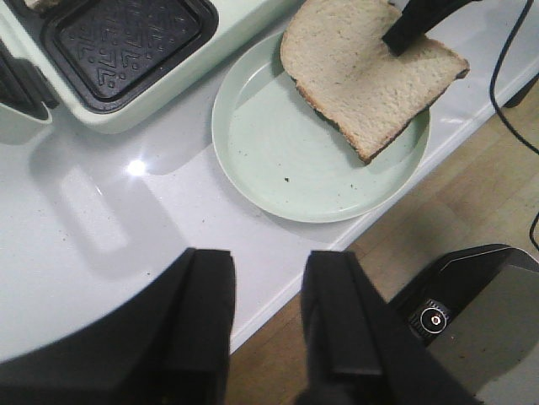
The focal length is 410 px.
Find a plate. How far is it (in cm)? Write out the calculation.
Location: (285, 158)
Endpoints: (218, 92), (399, 188)
Span in pixels = sqrt((399 - 218)^2 + (188 - 92)^2) = 205 px
Physical span: about 17.6 cm
Depth = focal length * physical span / span in pixels = 410 * 17.6 / 205 = 35.2 cm
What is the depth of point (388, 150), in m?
0.353
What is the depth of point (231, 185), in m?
0.369
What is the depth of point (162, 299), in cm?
8.5
